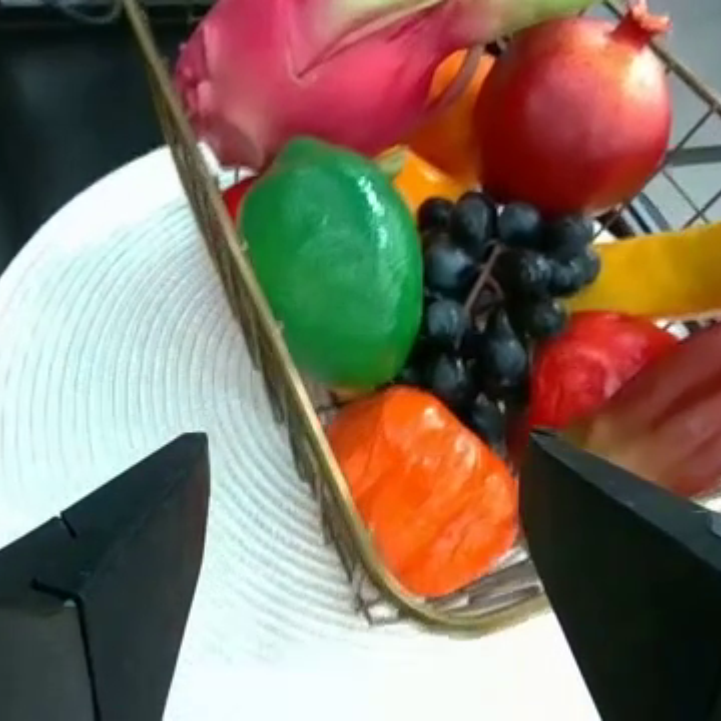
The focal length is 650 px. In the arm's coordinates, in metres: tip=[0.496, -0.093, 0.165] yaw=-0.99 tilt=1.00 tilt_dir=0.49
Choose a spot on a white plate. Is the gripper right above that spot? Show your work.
White plate: at (105, 367)
Spot straight below the gripper: (341, 543)
Offset right in the picture: about -0.085 m
Offset up in the picture: about 0.115 m
Picture right, in the arm's axes = (cos(yaw), sin(yaw)) = (cos(-0.99), sin(-0.99)) = (0.549, -0.836)
Picture up, in the arm's axes = (-sin(yaw), cos(yaw)) = (0.836, 0.549)
Move = offset right * picture right + offset up * picture up = -0.085 * (0.549, -0.836) + 0.115 * (0.836, 0.549) = (0.049, 0.134) m
Goal = tip + move = (0.496, -0.093) + (0.049, 0.134) = (0.545, 0.041) m
Length of the move = sqrt(0.049^2 + 0.134^2) = 0.143 m
Lined up (within 0.02 m)? 0.143 >= 0.02, so no
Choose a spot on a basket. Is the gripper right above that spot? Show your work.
Basket: at (295, 401)
Spot straight below the gripper: (341, 543)
Offset right in the picture: about -0.011 m
Offset up in the picture: about 0.035 m
Picture right, in the arm's axes = (cos(yaw), sin(yaw)) = (cos(-0.99), sin(-0.99)) = (0.549, -0.836)
Picture up, in the arm's axes = (-sin(yaw), cos(yaw)) = (0.836, 0.549)
Move = offset right * picture right + offset up * picture up = -0.011 * (0.549, -0.836) + 0.035 * (0.836, 0.549) = (0.023, 0.028) m
Goal = tip + move = (0.496, -0.093) + (0.023, 0.028) = (0.519, -0.065) m
Length of the move = sqrt(0.023^2 + 0.028^2) = 0.036 m
Lined up (within 0.02 m)? 0.036 >= 0.02, so no
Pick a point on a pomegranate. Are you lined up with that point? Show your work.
Pomegranate: at (571, 103)
Spot straight below the gripper: (341, 543)
Offset right in the picture: about 0.088 m
Offset up in the picture: about 0.166 m
Picture right, in the arm's axes = (cos(yaw), sin(yaw)) = (cos(-0.99), sin(-0.99)) = (0.549, -0.836)
Picture up, in the arm's axes = (-sin(yaw), cos(yaw)) = (0.836, 0.549)
Move = offset right * picture right + offset up * picture up = 0.088 * (0.549, -0.836) + 0.166 * (0.836, 0.549) = (0.187, 0.018) m
Goal = tip + move = (0.496, -0.093) + (0.187, 0.018) = (0.683, -0.075) m
Length of the move = sqrt(0.187^2 + 0.018^2) = 0.188 m
Lined up (within 0.02 m)? 0.188 >= 0.02, so no
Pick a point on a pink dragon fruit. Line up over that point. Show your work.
Pink dragon fruit: at (313, 69)
Spot straight below the gripper: (341, 543)
Offset right in the picture: about -0.008 m
Offset up in the picture: about 0.167 m
Picture right, in the arm's axes = (cos(yaw), sin(yaw)) = (cos(-0.99), sin(-0.99)) = (0.549, -0.836)
Picture up, in the arm's axes = (-sin(yaw), cos(yaw)) = (0.836, 0.549)
Move = offset right * picture right + offset up * picture up = -0.008 * (0.549, -0.836) + 0.167 * (0.836, 0.549) = (0.135, 0.098) m
Goal = tip + move = (0.496, -0.093) + (0.135, 0.098) = (0.631, 0.005) m
Length of the move = sqrt(0.135^2 + 0.098^2) = 0.167 m
Lined up before moving (within 0.02 m)? 0.167 >= 0.02, so no
